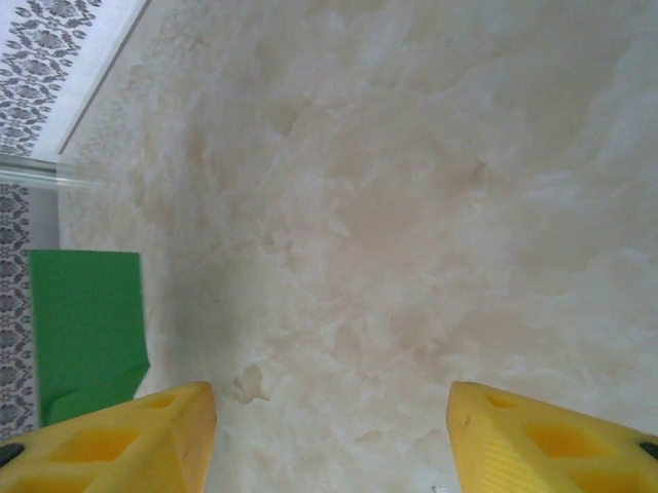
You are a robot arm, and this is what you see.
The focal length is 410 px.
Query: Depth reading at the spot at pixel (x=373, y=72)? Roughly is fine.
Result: About 23 centimeters
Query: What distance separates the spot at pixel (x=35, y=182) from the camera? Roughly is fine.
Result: About 75 centimeters
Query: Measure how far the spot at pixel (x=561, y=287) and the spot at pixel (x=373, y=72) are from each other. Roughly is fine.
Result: About 15 centimeters
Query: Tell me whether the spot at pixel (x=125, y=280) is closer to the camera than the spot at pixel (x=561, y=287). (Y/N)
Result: N
